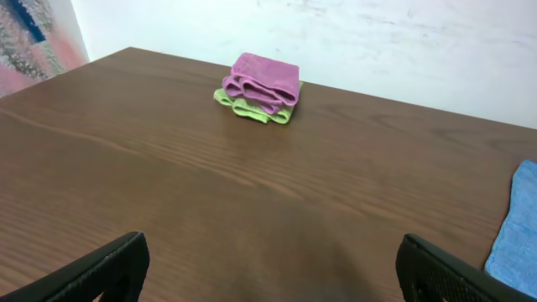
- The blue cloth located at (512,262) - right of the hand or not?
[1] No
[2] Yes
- 2
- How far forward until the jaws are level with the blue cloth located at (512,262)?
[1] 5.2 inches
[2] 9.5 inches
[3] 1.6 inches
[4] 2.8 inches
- 1
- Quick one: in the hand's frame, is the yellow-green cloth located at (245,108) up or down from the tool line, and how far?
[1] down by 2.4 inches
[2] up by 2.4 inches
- 1
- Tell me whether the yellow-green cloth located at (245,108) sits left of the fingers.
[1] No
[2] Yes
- 2
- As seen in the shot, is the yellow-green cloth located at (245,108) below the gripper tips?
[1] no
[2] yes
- 1
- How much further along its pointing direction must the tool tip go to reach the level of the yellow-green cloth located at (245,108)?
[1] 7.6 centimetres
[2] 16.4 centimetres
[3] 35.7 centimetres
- 3
